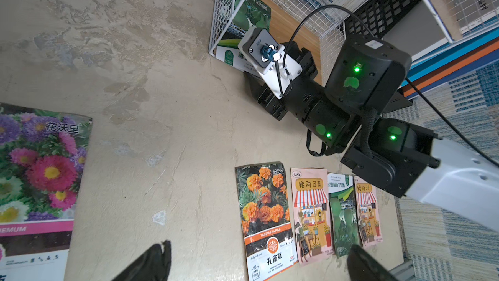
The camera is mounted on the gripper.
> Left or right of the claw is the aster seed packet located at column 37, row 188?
left
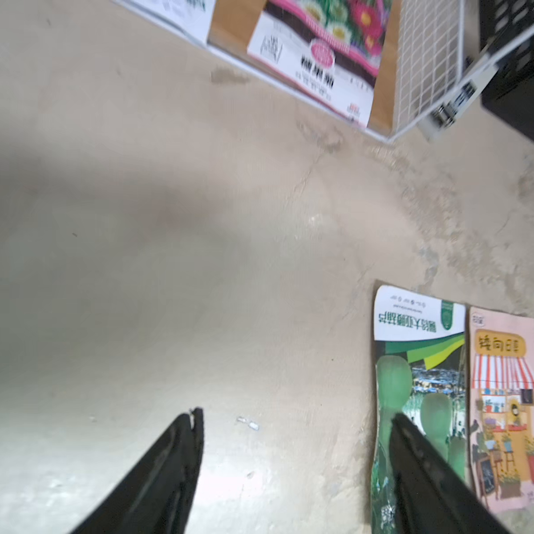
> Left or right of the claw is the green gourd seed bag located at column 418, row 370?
right
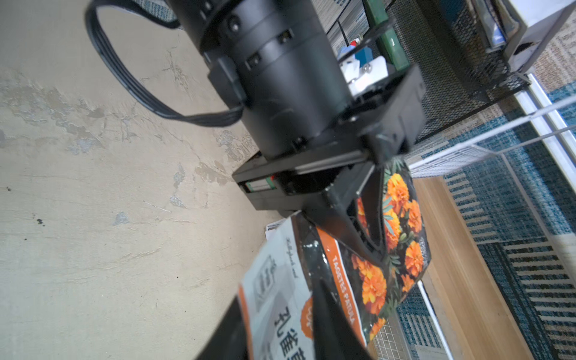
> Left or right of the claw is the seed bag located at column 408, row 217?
right
